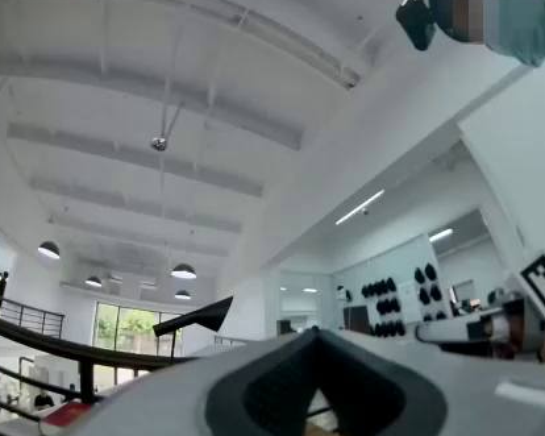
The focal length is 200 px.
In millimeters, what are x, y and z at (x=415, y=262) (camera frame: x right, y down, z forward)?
(2606, 814, 3001)

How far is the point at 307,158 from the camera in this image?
2926mm

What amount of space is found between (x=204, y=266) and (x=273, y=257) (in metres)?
5.28

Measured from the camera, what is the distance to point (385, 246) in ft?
12.22

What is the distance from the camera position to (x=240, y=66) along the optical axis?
7.612 ft

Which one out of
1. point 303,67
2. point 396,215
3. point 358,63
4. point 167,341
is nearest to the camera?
point 358,63

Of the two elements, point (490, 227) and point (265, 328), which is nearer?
point (490, 227)

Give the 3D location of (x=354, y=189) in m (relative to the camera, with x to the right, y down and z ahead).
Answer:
(0.765, -0.284, 1.754)

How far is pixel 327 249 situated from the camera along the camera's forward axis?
5.49 meters

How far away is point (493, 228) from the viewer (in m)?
1.88

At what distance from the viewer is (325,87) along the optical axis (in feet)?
8.06

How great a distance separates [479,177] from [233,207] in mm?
5309

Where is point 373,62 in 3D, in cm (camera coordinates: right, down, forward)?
(113.2, -194.9, 190.1)

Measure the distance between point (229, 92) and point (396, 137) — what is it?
2.37 metres

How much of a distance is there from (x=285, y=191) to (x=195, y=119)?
1.91 m

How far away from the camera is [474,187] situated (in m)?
2.26

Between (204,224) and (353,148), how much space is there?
14.952 ft

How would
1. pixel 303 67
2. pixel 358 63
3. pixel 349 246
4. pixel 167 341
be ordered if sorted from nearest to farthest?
1. pixel 358 63
2. pixel 303 67
3. pixel 349 246
4. pixel 167 341

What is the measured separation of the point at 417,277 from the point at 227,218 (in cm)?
486.0

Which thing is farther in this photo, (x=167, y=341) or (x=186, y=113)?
(x=167, y=341)

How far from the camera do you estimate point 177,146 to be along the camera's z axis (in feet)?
11.85

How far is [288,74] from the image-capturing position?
7.749 ft
